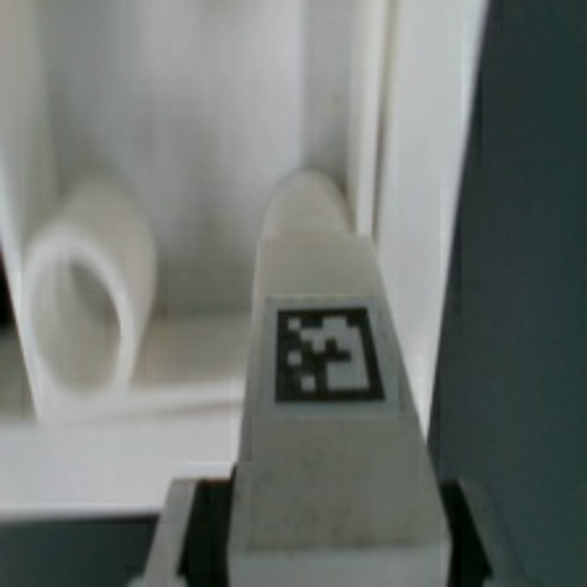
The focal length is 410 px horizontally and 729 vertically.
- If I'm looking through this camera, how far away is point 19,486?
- 13.7 centimeters.
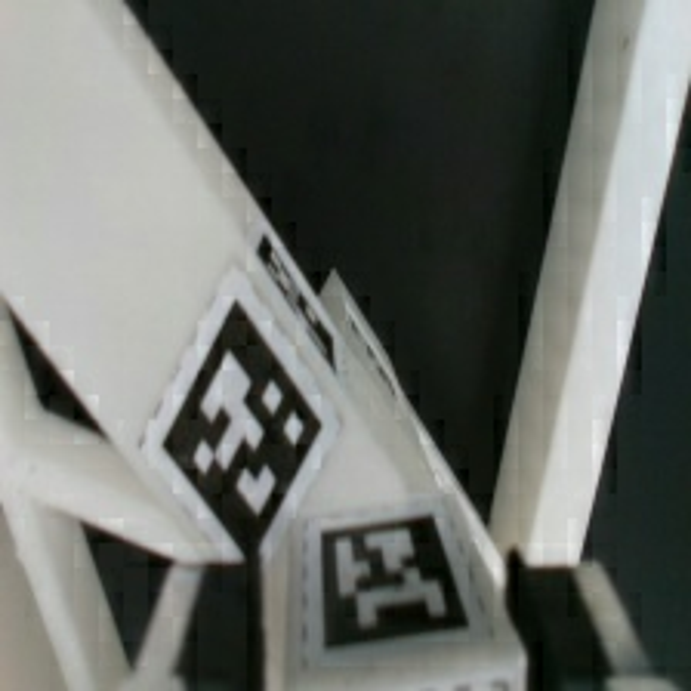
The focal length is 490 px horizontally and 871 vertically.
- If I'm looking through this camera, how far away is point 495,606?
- 6.3 centimeters.
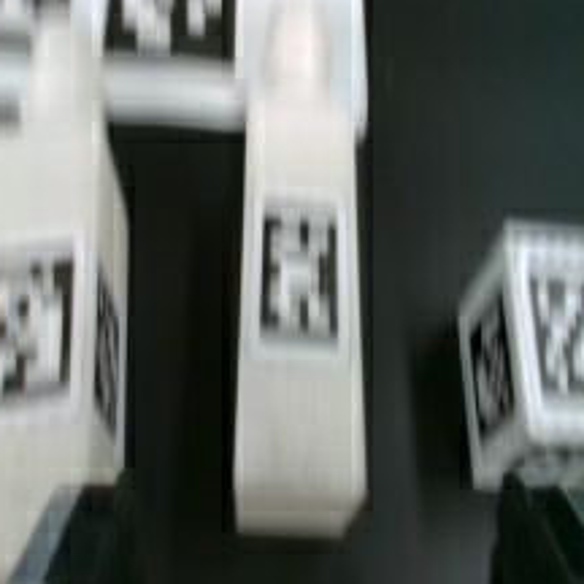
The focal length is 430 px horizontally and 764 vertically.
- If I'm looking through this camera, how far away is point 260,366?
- 10.3 centimeters.
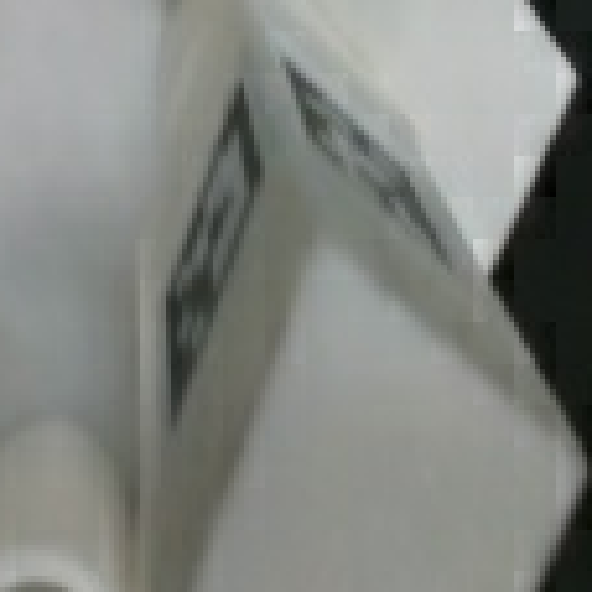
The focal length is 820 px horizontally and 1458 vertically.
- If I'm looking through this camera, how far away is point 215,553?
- 7.4 centimeters.
